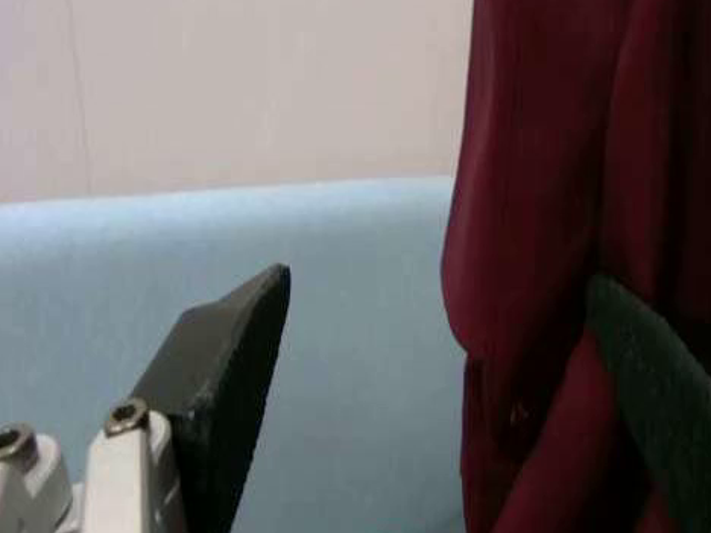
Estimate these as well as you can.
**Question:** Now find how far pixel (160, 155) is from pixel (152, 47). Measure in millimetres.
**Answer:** 92 millimetres

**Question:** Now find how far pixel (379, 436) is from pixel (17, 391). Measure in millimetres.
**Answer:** 368 millimetres

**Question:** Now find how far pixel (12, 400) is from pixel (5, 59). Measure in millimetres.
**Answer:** 267 millimetres

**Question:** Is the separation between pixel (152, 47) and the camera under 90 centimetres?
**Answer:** yep

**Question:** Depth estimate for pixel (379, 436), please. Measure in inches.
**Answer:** 23.9 inches

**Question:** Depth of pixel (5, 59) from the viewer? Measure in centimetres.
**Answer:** 52.4 centimetres

